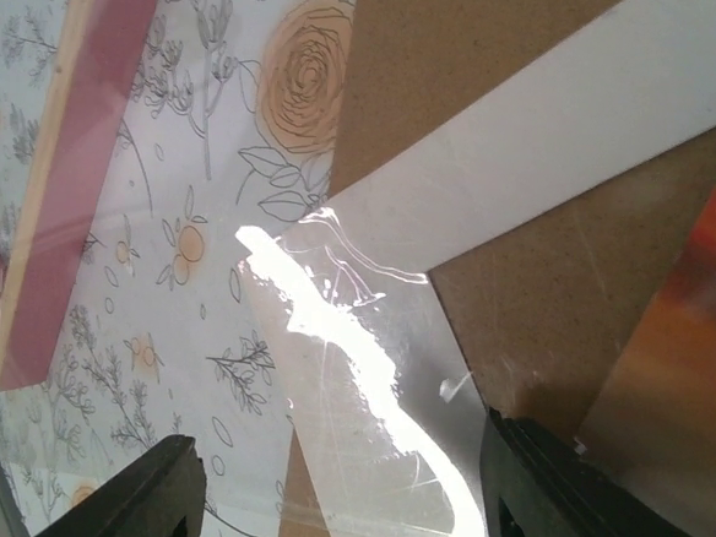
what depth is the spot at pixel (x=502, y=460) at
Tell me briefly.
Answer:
Its depth is about 8.5 cm.
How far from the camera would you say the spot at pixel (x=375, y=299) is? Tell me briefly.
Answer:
11.9 cm or so.
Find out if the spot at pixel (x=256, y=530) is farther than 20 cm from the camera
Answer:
nope
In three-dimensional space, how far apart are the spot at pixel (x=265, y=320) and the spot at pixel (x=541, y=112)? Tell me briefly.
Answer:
Approximately 8.6 cm.
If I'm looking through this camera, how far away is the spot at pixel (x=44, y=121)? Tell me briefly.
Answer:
The spot at pixel (x=44, y=121) sits about 17.9 cm away.
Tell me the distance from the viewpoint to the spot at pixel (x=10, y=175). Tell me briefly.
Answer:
Depth: 25.2 cm.
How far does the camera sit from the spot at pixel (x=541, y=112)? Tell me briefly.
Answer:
9.5 cm or so.
